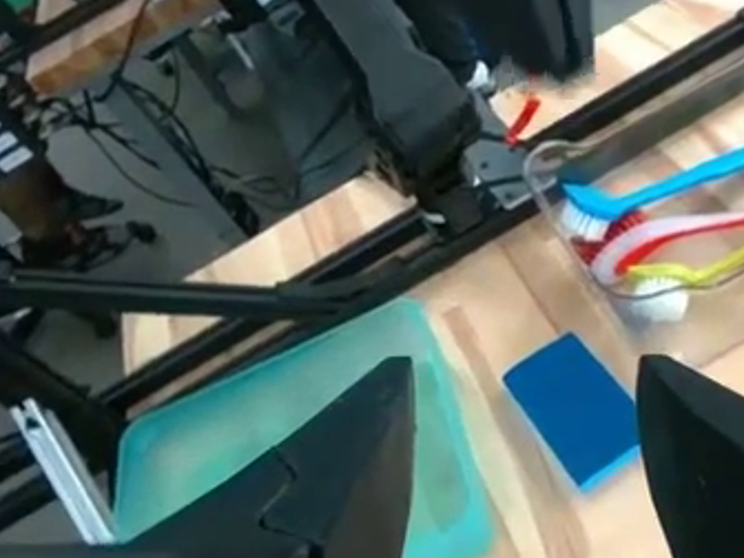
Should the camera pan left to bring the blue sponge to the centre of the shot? no
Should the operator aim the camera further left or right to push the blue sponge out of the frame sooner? left
